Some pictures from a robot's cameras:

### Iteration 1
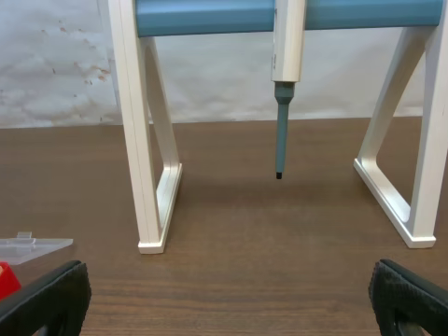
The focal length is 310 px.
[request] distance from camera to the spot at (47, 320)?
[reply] 3 in
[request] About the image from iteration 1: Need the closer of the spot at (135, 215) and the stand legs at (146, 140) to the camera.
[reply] the stand legs at (146, 140)

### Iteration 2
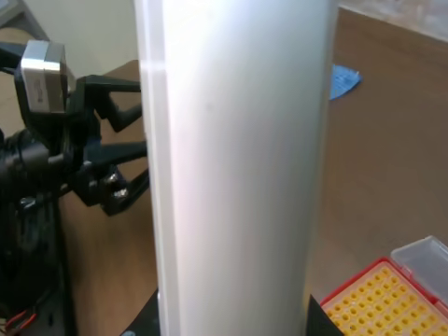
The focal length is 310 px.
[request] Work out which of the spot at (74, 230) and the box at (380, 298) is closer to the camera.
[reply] the box at (380, 298)
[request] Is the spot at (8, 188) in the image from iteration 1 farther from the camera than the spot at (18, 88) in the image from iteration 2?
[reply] yes
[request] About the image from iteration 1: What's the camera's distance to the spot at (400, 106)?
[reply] 23 in

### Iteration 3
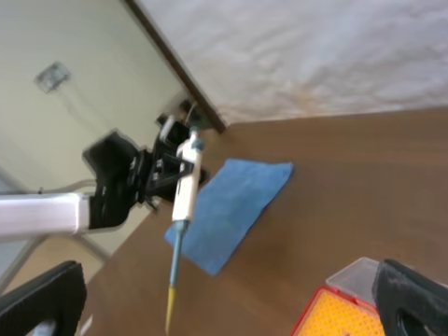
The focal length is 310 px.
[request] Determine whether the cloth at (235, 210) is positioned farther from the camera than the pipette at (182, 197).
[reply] yes
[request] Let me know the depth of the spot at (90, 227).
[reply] 18 in
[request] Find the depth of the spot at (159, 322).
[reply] 25 in
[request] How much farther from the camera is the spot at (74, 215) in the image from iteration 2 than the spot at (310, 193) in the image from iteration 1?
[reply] 4 in
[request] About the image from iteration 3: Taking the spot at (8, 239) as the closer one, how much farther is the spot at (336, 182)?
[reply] 7 in
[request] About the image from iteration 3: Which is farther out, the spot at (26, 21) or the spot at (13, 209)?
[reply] the spot at (26, 21)
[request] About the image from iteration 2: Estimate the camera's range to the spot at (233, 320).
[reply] 2 in
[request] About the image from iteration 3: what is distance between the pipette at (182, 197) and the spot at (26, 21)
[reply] 64 in
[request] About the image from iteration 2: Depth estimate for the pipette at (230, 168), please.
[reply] 2 in
